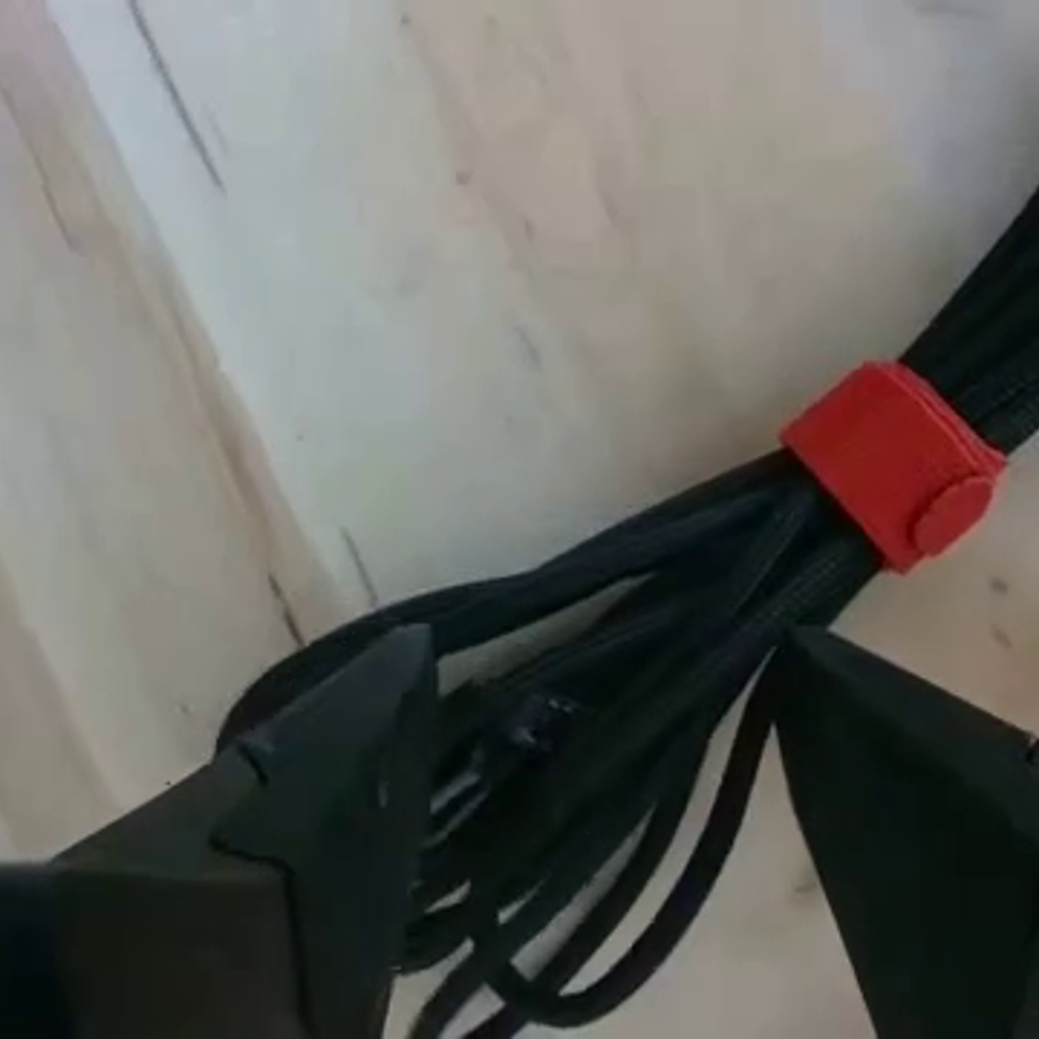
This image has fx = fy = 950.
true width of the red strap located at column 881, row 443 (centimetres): 2.2
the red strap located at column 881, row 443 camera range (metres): 0.107
